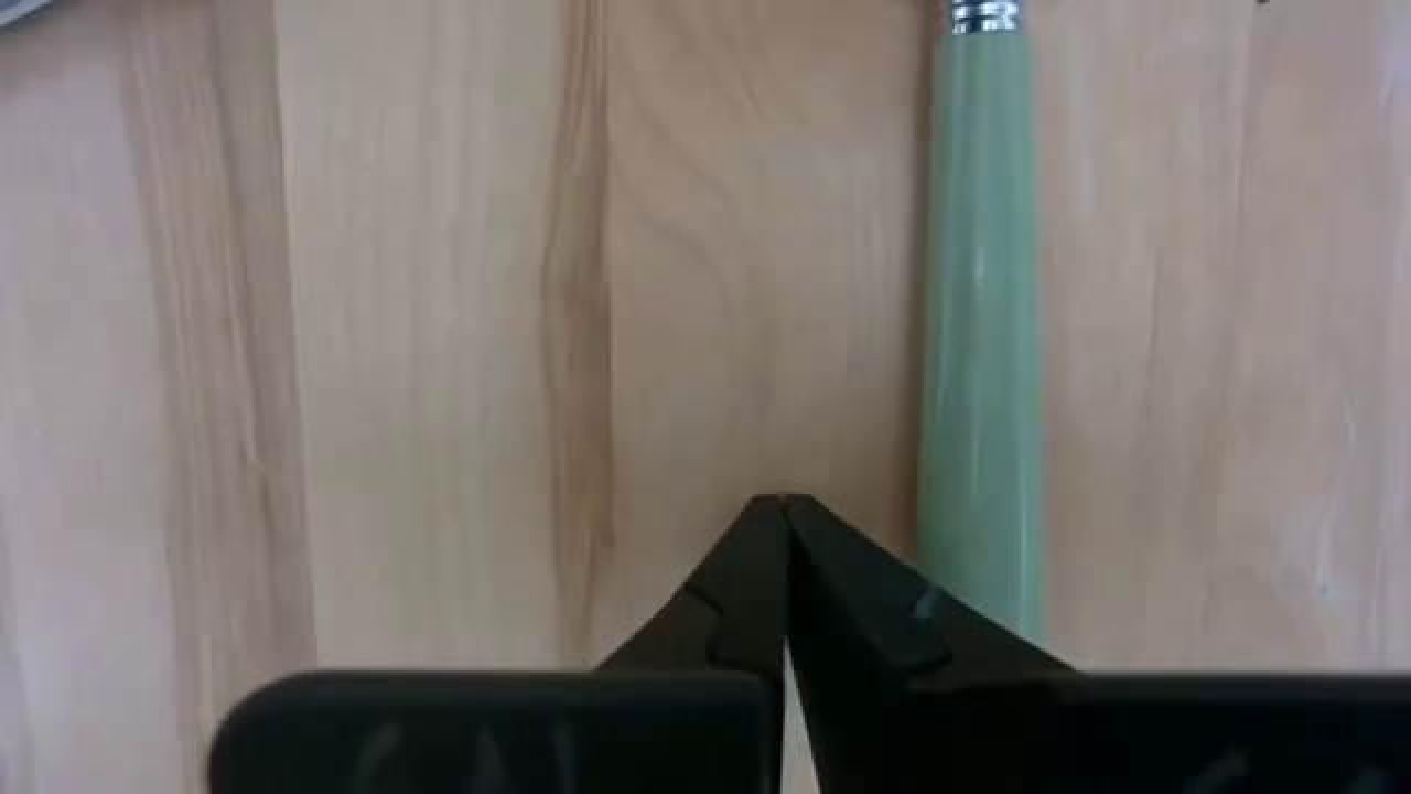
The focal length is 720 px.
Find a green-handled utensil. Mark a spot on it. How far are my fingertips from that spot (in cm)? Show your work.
Where the fingertips would meet: pixel (781, 520), depth: about 10.9 cm
Green-handled utensil: pixel (984, 331), depth: about 9.4 cm
Forward = object depth - fingertip depth = 9.4 - 10.9 = -1.5 cm
Right of the fingertips: about 2.5 cm
Down from the fingertips: about -2.7 cm
Distance = sqrt(forward^2 + right^2 + down^2) = sqrt((-1.5)^2 + 2.5^2 + (-2.7)^2) = 4.0 cm
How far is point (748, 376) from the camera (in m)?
0.101
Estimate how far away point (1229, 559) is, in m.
0.105
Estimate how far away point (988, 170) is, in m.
0.092
